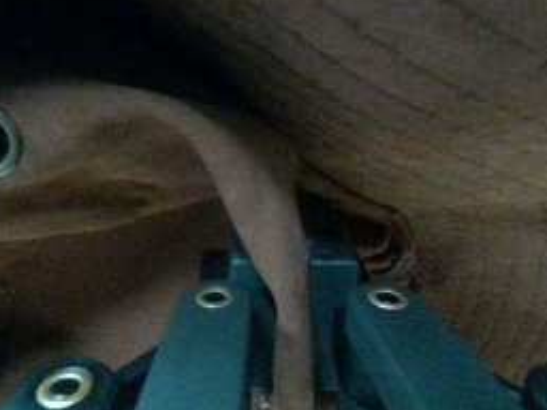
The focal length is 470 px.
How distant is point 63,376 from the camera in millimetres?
63

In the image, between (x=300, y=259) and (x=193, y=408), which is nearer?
(x=193, y=408)

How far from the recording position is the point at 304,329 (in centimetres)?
8.6

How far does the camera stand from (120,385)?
6.5cm

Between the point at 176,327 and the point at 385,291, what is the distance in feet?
0.122

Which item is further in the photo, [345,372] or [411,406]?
[345,372]

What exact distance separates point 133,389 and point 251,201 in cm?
3.7

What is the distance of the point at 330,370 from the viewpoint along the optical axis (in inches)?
3.62

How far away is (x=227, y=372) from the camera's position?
0.209 ft

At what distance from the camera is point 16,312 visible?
0.557ft

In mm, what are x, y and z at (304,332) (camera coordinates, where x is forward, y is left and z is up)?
(86, -5, -23)

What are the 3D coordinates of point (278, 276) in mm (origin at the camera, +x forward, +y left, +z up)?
(85, -1, -13)

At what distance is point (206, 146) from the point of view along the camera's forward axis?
83 millimetres

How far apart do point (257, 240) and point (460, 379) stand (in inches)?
1.54

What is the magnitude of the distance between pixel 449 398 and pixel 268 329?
37 millimetres

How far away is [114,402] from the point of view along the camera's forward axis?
0.062m

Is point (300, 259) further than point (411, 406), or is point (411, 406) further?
point (300, 259)

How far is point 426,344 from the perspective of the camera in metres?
0.071

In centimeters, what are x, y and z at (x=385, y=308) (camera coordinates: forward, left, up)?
(8.0, -1.8, -1.7)
